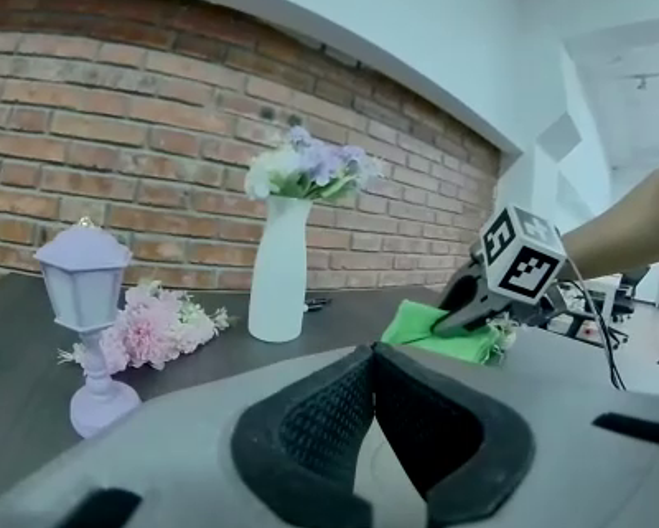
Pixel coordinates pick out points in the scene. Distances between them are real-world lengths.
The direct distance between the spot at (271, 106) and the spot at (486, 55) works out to 90 centimeters.
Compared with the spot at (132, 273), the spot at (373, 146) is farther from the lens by 19 centimeters.
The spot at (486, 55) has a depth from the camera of 66 centimeters.
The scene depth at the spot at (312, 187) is 37 centimeters.
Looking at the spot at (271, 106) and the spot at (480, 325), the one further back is the spot at (271, 106).
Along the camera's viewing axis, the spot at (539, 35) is 68 centimeters out.
